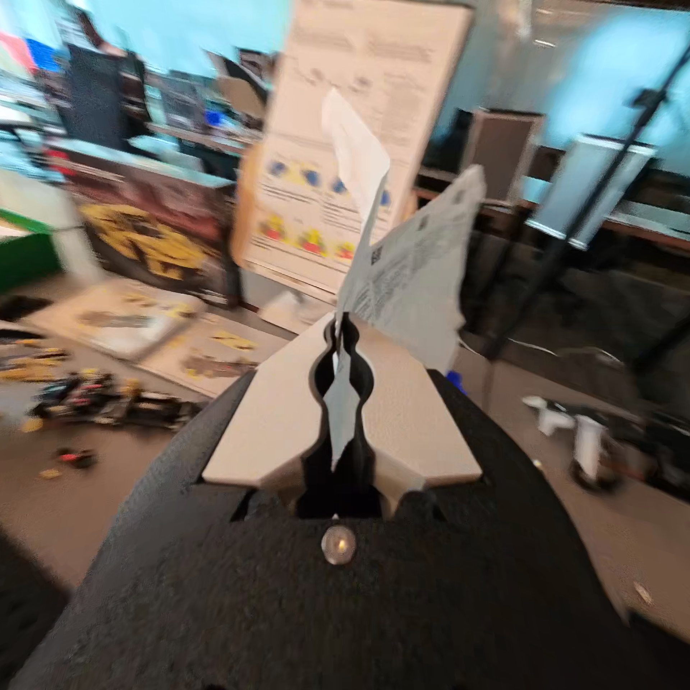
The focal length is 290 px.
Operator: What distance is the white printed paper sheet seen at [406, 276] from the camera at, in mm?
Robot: About 148 millimeters
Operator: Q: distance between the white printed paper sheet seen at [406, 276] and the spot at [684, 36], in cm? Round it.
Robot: About 489 centimeters
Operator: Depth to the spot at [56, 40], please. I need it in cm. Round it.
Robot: About 394 centimeters
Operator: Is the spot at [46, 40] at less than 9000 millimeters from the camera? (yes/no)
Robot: Yes
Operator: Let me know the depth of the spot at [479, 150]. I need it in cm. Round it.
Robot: About 117 centimeters
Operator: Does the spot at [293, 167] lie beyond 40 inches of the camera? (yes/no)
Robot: No
